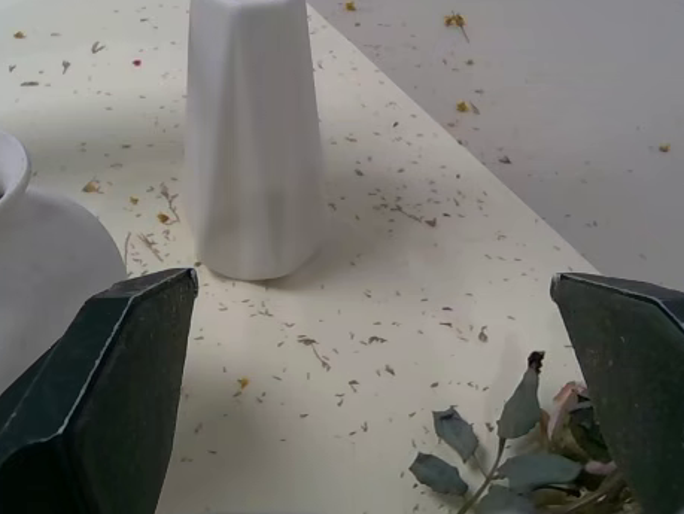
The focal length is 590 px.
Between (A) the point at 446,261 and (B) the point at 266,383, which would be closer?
(B) the point at 266,383

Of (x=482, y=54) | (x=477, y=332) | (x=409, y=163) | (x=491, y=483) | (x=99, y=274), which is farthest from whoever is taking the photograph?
(x=482, y=54)

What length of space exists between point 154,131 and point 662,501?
14.49 inches

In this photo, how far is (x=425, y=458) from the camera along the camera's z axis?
0.795 feet

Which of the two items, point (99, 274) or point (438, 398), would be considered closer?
point (99, 274)

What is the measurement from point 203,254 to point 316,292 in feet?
0.202

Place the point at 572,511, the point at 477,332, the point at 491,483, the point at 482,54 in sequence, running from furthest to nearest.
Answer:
the point at 482,54
the point at 477,332
the point at 491,483
the point at 572,511

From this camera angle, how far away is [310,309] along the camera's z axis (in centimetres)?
30.1

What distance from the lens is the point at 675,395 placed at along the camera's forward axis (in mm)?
73

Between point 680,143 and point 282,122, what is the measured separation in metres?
0.343

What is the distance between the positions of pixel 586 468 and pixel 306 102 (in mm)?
184

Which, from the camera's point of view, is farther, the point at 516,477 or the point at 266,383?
the point at 266,383

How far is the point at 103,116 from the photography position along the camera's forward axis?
39.1 cm

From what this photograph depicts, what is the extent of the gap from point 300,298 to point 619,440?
8.92 inches

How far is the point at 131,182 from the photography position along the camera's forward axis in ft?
1.143

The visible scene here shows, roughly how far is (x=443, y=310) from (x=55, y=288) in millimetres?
201

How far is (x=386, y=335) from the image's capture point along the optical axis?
29.5 centimetres

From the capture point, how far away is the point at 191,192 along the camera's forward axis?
28.3 cm

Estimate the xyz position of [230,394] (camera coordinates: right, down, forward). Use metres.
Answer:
(-0.050, 0.061, 0.264)

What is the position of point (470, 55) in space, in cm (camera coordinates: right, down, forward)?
(11.1, -17.4, 50.2)

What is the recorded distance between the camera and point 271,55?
22.7cm

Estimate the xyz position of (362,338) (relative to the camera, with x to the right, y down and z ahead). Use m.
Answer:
(0.010, 0.040, 0.292)

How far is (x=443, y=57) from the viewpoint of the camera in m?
0.494
